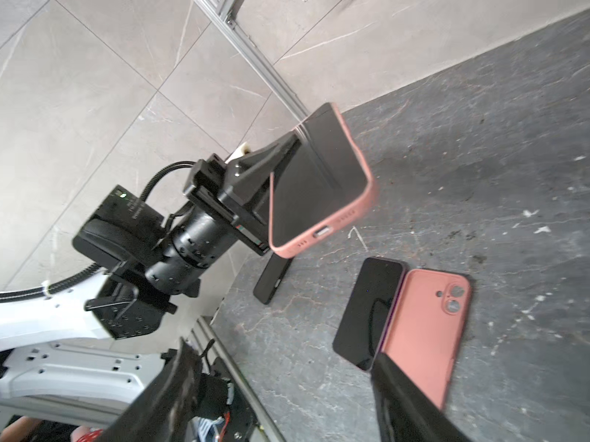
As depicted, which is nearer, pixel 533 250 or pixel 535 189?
pixel 533 250

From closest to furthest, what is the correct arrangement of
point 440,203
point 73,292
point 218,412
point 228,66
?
point 73,292
point 440,203
point 218,412
point 228,66

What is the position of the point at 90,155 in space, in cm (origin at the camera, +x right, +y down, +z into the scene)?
(-49.7, -15.0, 57.7)

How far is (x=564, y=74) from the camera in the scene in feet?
1.169

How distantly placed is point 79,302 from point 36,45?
0.617 meters

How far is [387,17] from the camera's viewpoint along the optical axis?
53.8cm

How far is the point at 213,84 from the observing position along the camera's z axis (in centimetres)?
73.3

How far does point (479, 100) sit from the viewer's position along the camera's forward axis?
1.422 ft

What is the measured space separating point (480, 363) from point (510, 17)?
53.7 cm

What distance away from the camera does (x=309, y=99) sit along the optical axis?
0.850 metres

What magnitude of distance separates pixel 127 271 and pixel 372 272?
1.070 feet

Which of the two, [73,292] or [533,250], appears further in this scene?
[533,250]

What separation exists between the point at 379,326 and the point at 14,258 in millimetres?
751

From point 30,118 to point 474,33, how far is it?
3.052ft

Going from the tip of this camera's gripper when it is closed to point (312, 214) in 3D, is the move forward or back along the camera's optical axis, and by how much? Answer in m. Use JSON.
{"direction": "forward", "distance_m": 0.056}

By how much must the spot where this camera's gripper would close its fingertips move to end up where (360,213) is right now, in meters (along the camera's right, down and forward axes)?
(0.041, -0.055, 0.041)

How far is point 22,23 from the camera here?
0.501 meters

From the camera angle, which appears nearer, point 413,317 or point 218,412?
point 413,317

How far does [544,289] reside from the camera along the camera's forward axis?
0.255 metres

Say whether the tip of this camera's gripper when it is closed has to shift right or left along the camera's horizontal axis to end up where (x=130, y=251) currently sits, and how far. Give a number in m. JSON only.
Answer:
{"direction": "left", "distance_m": 0.139}

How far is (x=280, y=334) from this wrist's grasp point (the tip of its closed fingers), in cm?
40.7

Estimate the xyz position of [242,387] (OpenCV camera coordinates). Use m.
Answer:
(-0.101, 0.295, 0.462)

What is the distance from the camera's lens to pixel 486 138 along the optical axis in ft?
1.267

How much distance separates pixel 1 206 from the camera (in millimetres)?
496

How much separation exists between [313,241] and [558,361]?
25.1cm

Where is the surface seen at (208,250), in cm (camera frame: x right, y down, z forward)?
(-8.5, 2.7, 23.7)

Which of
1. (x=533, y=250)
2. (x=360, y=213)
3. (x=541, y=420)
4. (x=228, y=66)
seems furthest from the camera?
(x=228, y=66)
